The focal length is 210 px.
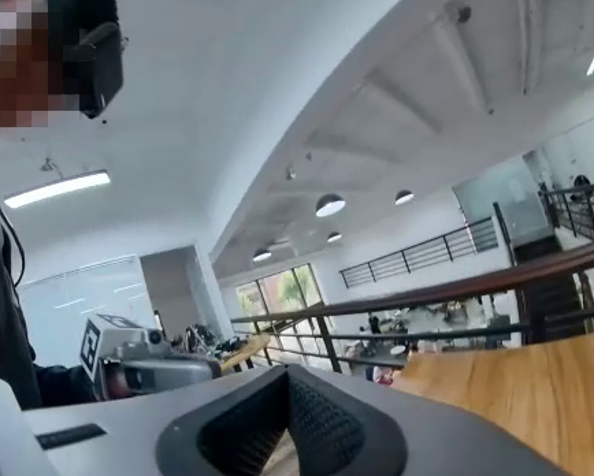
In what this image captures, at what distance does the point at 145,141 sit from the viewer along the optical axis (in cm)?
203.5

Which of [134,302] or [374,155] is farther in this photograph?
[374,155]

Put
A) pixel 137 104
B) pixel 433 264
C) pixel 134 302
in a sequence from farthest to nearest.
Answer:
pixel 433 264, pixel 134 302, pixel 137 104

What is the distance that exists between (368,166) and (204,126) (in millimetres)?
3761

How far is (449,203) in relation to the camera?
14.716 ft

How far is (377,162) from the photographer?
4.660 m

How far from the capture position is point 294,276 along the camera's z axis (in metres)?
6.949

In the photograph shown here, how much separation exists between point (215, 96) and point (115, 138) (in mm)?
1212

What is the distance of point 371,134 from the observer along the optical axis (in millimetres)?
3750

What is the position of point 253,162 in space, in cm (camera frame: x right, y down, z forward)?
(-30.4, -55.1, 145.9)

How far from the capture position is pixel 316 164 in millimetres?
4073

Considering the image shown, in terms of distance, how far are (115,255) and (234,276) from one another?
3096mm

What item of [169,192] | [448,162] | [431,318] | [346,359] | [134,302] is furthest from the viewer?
[431,318]

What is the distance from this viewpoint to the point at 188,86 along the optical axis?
1.716 meters

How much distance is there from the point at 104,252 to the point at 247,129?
2.281 m

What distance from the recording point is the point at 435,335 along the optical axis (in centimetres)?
70.9

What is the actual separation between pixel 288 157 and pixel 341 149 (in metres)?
2.934

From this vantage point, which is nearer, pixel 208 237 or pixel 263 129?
pixel 263 129

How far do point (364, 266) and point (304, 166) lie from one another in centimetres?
398.6

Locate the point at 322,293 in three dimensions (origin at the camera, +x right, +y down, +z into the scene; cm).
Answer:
(86.7, 185.7, 678.0)

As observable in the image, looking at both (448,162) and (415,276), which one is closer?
(448,162)

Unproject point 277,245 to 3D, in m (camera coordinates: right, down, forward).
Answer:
(-0.498, 0.183, 5.190)

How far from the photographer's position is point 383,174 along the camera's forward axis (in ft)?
17.112
